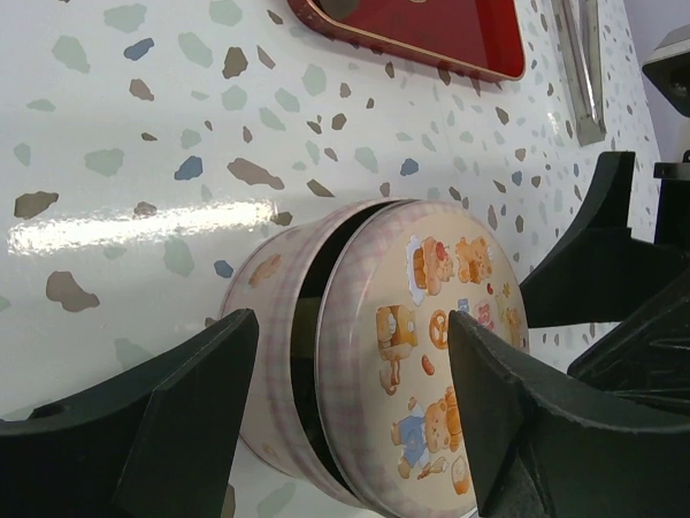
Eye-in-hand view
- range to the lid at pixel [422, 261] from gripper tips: 4 cm
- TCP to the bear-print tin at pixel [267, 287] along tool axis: 3 cm
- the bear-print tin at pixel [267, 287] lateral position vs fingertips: 4 cm to the left
